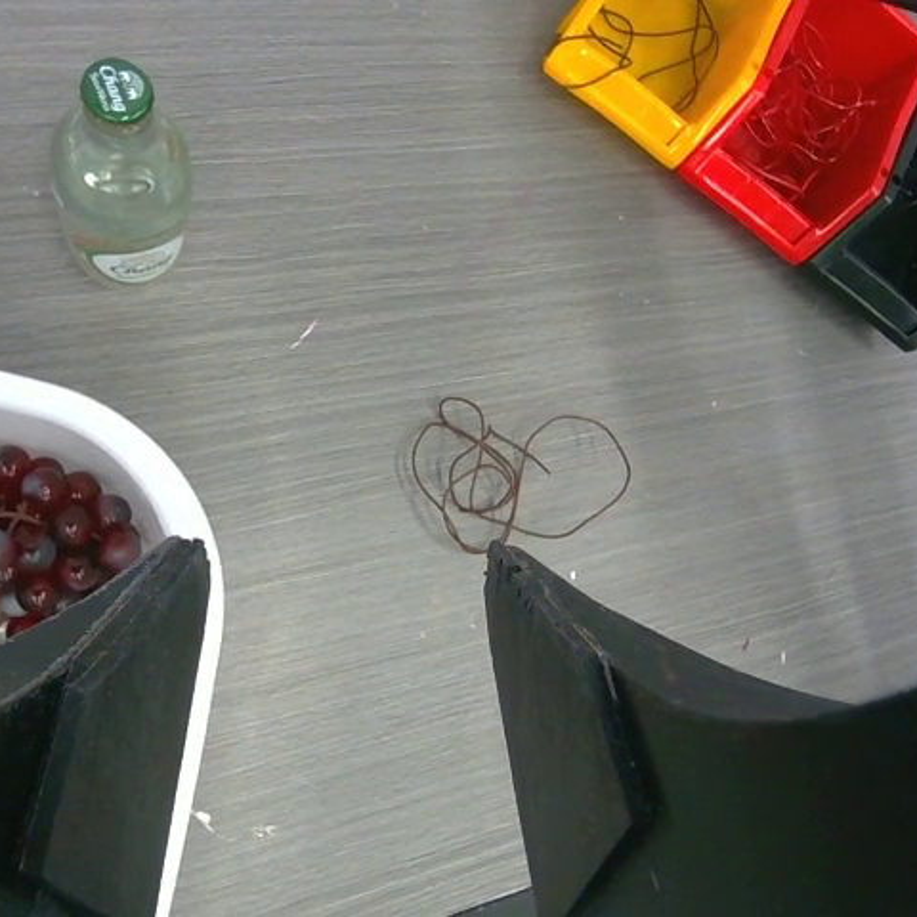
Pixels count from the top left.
(1) If this photo were rotated a quarter turn anticlockwise, which part would the red plastic bin located at (862,48) end up in, top or bottom?
A) top
B) bottom
Solution: A
(2) Would panning the wrist camera slightly right bring the green cap located at (115,90) nearer the image centre?
A) yes
B) no
Solution: B
(3) If this image were projected onto a see-through screen, is the yellow bin located at (637,81) on the right or left for viewers behind the screen?
A) right
B) left
Solution: B
